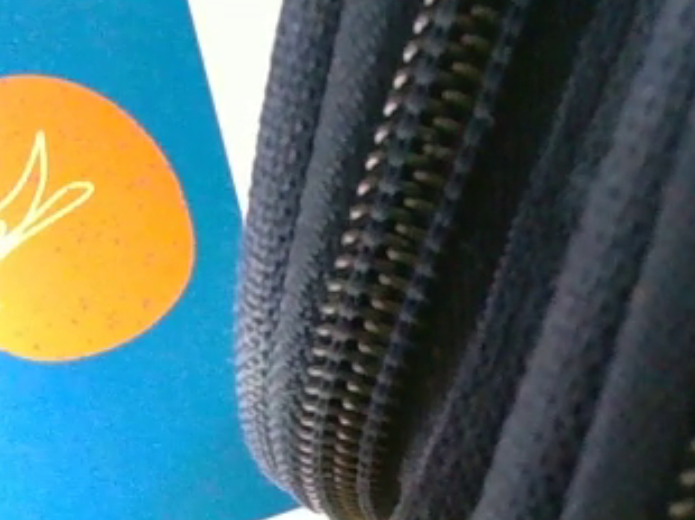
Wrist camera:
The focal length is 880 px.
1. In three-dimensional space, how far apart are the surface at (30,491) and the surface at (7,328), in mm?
It comes to 101 millimetres.
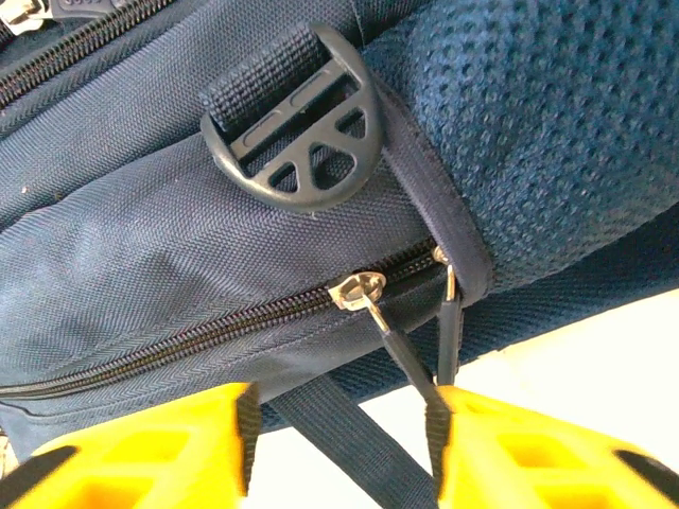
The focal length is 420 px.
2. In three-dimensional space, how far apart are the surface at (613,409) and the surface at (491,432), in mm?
It comes to 185 millimetres.
